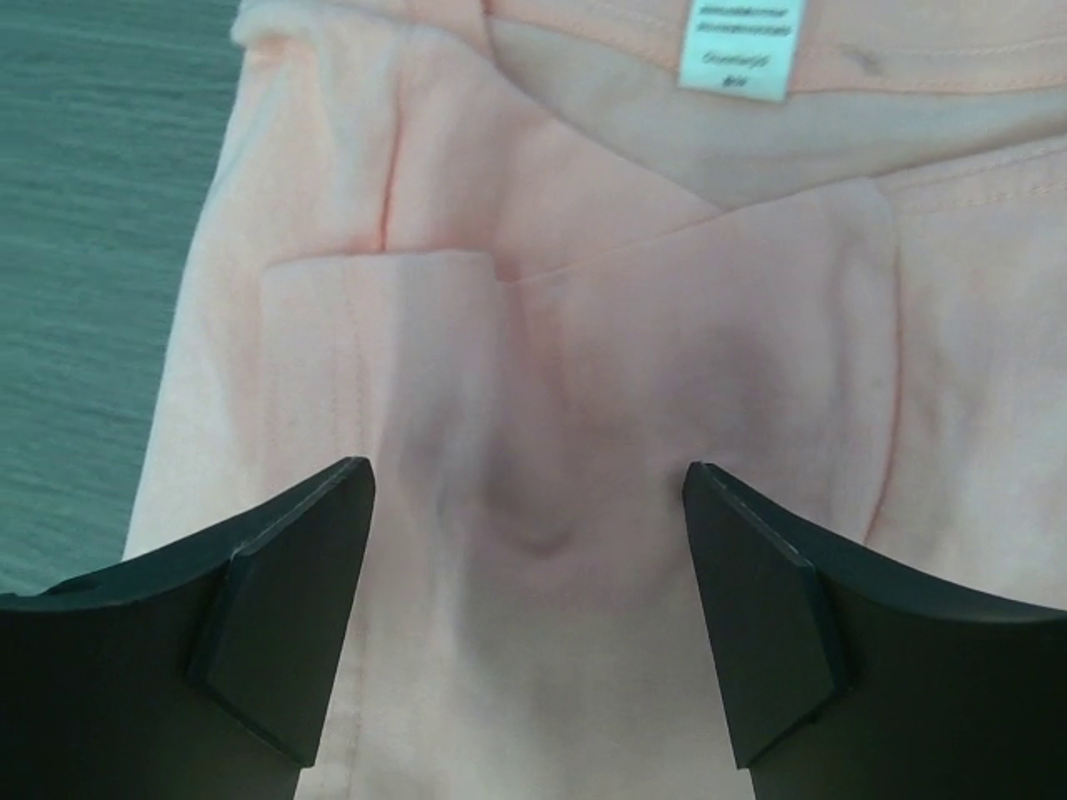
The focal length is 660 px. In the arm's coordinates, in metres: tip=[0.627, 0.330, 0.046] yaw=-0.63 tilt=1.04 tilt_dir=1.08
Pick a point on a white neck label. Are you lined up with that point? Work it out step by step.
White neck label: pixel (734, 42)
Going straight down, the gripper lands at: (526, 478)
Offset right in the picture ≈ 0.050 m
Offset up in the picture ≈ 0.103 m
Picture right, in the arm's axes = (cos(yaw), sin(yaw)) = (cos(-0.63), sin(-0.63)) = (0.808, -0.589)
Picture up, in the arm's axes = (-sin(yaw), cos(yaw)) = (0.589, 0.808)
Move = offset right · picture right + offset up · picture up = 0.050 · (0.808, -0.589) + 0.103 · (0.589, 0.808) = (0.101, 0.054) m
Target = tip + move = (0.627, 0.330) + (0.101, 0.054) = (0.728, 0.384) m
Length of the move = √(0.101² + 0.054²) = 0.115 m
Lined up (within 0.02 m)? 0.115 ≥ 0.02, so no
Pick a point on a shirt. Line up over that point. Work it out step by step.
Shirt: pixel (634, 334)
Going straight down, the gripper lands at: (526, 478)
Offset right in the picture ≈ 0.025 m
Offset up in the picture ≈ 0.034 m
Picture right, in the arm's axes = (cos(yaw), sin(yaw)) = (cos(-0.63), sin(-0.63)) = (0.808, -0.589)
Picture up, in the arm's axes = (-sin(yaw), cos(yaw)) = (0.589, 0.808)
Move = offset right · picture right + offset up · picture up = 0.025 · (0.808, -0.589) + 0.034 · (0.589, 0.808) = (0.040, 0.013) m
Target = tip + move = (0.627, 0.330) + (0.040, 0.013) = (0.667, 0.343) m
Length of the move = √(0.040² + 0.013²) = 0.042 m
Lined up to begin with (within 0.02 m)? 0.042 ≥ 0.02, so no
